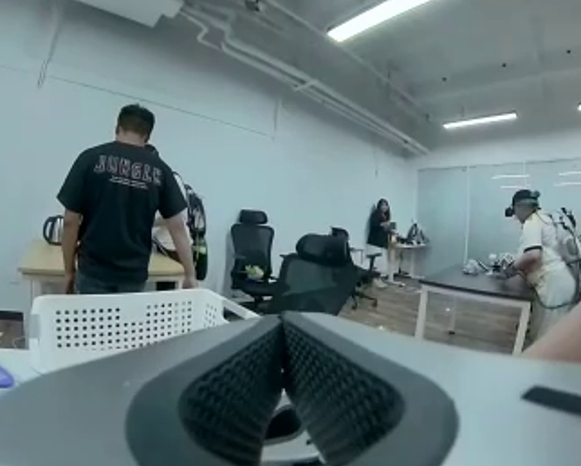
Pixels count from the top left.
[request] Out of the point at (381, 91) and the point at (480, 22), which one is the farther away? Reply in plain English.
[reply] In this photo, of the point at (381, 91) and the point at (480, 22), the more distant one is the point at (381, 91).
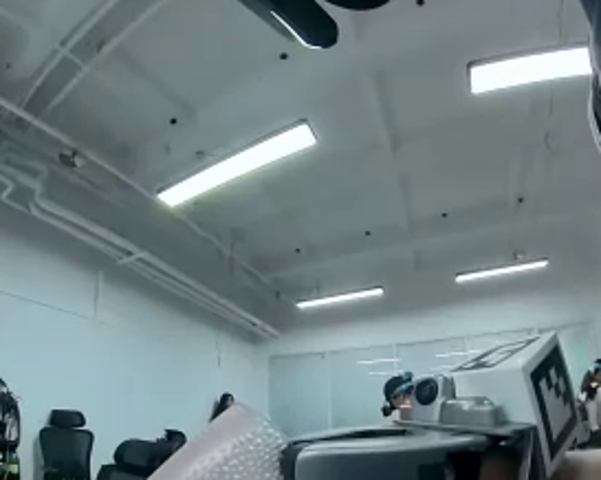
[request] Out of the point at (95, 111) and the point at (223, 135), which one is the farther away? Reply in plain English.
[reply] In this photo, of the point at (95, 111) and the point at (223, 135), the more distant one is the point at (223, 135).
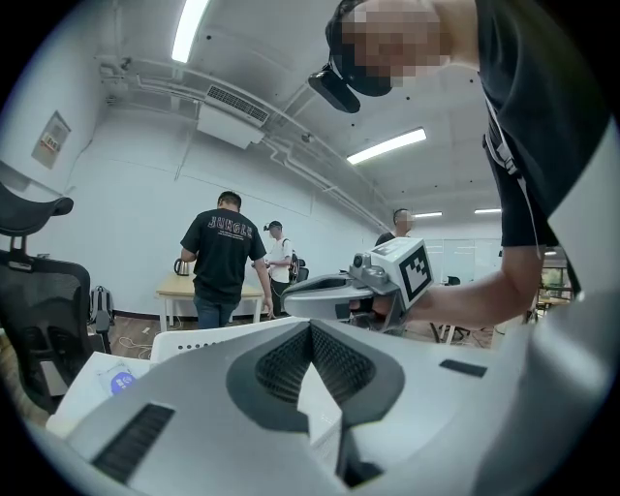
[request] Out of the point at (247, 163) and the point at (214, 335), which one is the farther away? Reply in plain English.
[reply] In this photo, of the point at (247, 163) and the point at (214, 335), the more distant one is the point at (247, 163).
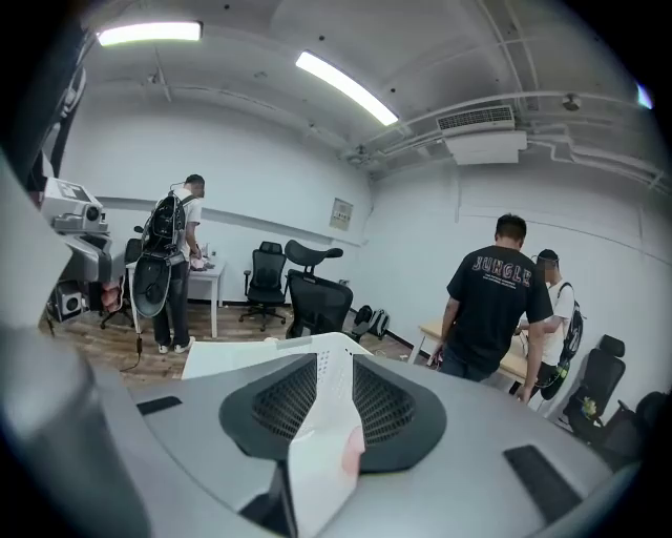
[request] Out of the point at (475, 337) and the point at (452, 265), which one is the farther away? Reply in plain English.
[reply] In this photo, of the point at (475, 337) and the point at (452, 265), the more distant one is the point at (452, 265).
